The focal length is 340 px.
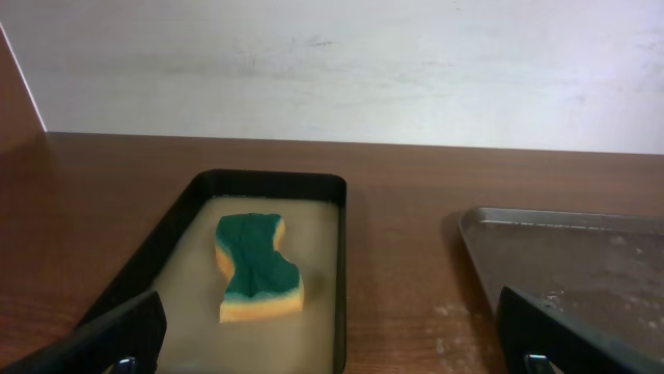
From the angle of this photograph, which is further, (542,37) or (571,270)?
(542,37)

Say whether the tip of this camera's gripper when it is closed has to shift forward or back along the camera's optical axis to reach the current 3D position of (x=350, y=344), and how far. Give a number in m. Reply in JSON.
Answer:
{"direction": "forward", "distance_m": 0.177}

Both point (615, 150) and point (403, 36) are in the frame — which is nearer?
point (403, 36)

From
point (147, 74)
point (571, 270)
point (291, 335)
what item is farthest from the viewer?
point (147, 74)

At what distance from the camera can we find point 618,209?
0.457 meters

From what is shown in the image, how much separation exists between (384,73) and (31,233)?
529 millimetres

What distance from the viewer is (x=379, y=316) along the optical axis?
29.5cm

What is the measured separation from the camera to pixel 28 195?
44.7 centimetres

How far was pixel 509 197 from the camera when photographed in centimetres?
47.6

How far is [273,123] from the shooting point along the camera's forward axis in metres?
0.621

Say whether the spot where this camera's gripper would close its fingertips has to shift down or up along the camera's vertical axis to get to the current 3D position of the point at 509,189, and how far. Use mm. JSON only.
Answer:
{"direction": "up", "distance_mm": 31}

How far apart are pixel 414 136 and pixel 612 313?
39.7 cm

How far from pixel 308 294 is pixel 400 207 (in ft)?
0.631

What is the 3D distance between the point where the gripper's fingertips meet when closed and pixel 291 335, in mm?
199

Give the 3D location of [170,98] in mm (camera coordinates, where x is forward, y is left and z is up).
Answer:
(604, 294, 161)

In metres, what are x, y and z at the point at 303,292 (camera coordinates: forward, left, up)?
(0.285, 0.026, -0.088)

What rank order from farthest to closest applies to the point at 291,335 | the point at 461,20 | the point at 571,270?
1. the point at 461,20
2. the point at 571,270
3. the point at 291,335

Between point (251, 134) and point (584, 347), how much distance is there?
2.028ft

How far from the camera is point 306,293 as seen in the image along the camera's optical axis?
1.014ft

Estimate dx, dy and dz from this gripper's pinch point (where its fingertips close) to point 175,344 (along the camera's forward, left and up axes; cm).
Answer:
(16.5, 12.2, -8.8)

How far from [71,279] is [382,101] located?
0.497m

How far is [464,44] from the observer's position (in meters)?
0.541

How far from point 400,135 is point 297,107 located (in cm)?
19.7

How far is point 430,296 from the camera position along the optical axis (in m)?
0.317

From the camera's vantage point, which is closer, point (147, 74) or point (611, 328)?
point (611, 328)

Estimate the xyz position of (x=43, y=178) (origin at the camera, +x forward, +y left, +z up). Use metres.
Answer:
(0.489, 0.427, 0.014)

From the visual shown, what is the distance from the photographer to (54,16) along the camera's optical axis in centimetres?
54.2
